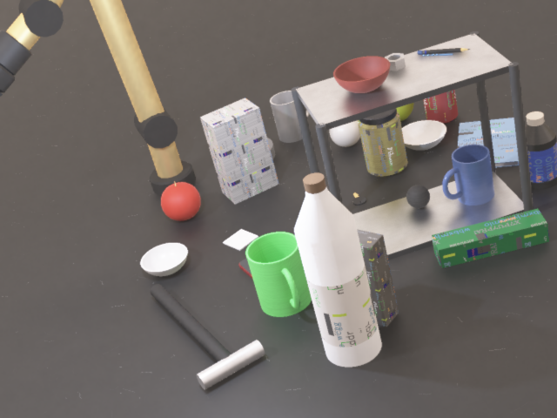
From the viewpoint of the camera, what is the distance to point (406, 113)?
2.08 metres

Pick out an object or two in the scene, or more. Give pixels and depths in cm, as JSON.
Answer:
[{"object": "box", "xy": [490, 238], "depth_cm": 162.5}, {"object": "bowl", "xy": [164, 259], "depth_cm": 185.0}]

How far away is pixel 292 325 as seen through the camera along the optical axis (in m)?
1.61

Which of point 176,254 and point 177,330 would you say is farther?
point 176,254

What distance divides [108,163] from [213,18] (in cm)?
81.9

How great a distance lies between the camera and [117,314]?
1.74 metres

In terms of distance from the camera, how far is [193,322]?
64.17 inches

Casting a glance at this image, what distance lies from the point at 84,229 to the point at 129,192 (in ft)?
0.47

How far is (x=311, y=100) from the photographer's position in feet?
5.33

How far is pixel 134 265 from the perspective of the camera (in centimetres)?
186.7

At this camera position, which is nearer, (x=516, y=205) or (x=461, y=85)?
(x=461, y=85)

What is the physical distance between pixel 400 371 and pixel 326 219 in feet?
0.89

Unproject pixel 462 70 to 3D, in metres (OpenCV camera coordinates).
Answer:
(0.299, -0.226, 1.596)

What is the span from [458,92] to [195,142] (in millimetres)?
601

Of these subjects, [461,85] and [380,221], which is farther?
[380,221]

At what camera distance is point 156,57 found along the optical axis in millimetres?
2743

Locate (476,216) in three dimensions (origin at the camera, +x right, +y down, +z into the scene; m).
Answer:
(0.349, 0.013, 1.731)

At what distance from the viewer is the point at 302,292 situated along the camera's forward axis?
1.62 meters
